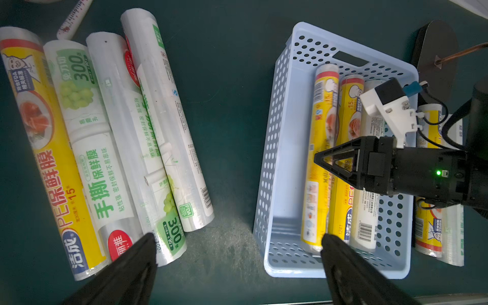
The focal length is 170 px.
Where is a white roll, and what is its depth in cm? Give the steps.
Position in the image: (158, 87)
Endpoints: (152, 122), (183, 113)
Size in pixels = sqrt((183 - 152)^2 + (122 - 113)^2) = 32 px
True size ≈ 4.4 cm
Depth = focal length * true size / size in pixels = 170 * 4.4 / 32 = 23.4 cm
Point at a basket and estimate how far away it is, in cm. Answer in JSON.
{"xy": [316, 47], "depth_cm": 28.0}
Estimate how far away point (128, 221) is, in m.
0.220
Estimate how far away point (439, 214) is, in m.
0.354
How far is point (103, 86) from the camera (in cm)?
22.0
